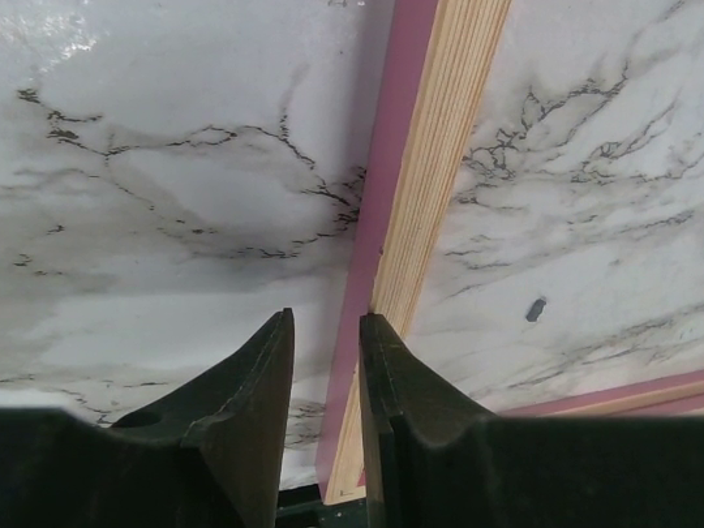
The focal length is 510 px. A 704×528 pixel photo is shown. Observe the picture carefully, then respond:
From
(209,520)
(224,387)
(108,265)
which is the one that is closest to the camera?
(209,520)

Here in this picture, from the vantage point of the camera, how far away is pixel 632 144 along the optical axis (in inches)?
6.24

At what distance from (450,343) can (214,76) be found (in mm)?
143

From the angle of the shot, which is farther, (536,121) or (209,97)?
(536,121)

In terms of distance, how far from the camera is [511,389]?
0.843 ft

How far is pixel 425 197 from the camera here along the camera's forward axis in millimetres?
123

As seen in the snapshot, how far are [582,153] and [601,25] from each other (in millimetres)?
40

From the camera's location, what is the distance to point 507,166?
15.1 centimetres

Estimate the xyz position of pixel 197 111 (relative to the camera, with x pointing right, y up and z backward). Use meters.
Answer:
(-0.035, 0.034, -0.114)

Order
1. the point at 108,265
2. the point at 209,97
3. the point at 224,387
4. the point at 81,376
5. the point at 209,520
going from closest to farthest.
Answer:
the point at 209,520 < the point at 224,387 < the point at 209,97 < the point at 108,265 < the point at 81,376

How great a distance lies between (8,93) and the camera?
3.98 inches

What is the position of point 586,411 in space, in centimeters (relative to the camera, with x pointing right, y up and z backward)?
(13.1, -8.2, -28.4)

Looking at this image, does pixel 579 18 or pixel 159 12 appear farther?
pixel 579 18

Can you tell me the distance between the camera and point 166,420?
72 millimetres

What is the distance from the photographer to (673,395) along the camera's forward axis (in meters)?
0.300

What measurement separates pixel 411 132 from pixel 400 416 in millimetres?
62

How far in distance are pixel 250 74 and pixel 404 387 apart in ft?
0.243

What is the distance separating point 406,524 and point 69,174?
0.104 metres

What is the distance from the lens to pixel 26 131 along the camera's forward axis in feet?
0.351

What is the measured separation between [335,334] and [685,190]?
5.36 inches

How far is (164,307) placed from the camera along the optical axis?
6.04 inches

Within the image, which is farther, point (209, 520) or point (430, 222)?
point (430, 222)

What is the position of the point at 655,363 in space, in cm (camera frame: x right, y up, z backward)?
(17.0, -5.6, -28.4)
